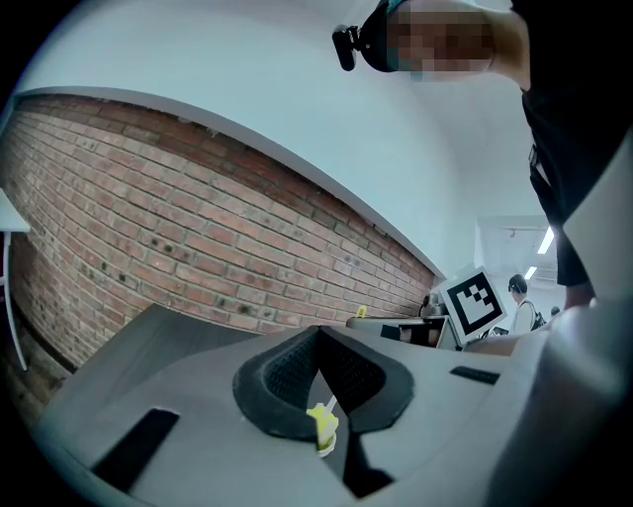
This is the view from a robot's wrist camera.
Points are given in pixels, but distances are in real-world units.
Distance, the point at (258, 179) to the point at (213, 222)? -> 237 mm.
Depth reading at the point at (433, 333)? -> 128 mm.
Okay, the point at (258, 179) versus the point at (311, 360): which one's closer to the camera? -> The point at (311, 360).
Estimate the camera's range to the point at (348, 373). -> 72 mm.
